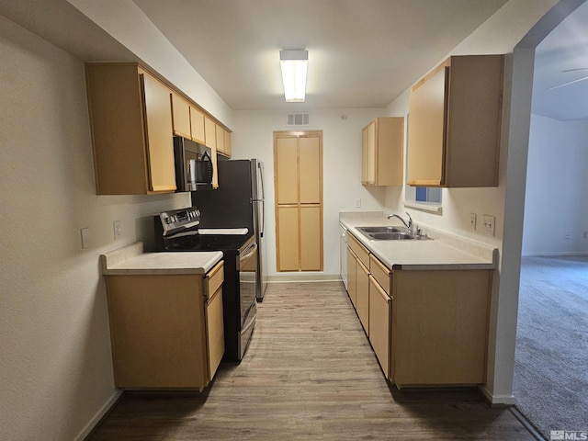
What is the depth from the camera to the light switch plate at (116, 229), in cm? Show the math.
Edges: (116, 220), (117, 239)
Physical size across the line of sight: about 13.3 cm
Apparent size = sqrt((117 - 116)^2 + (239 - 220)^2) = 19 px
Focal length: about 310 px
Depth = focal length * physical size / apparent size = 310 * 13.3 / 19 = 217.0 cm
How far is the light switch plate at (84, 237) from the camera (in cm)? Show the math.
Edges: (84, 227), (85, 249)
Physical size across the line of sight: about 12.8 cm
Apparent size = sqrt((85 - 84)^2 + (249 - 227)^2) = 22 px
Depth = focal length * physical size / apparent size = 310 * 12.8 / 22 = 180.4 cm
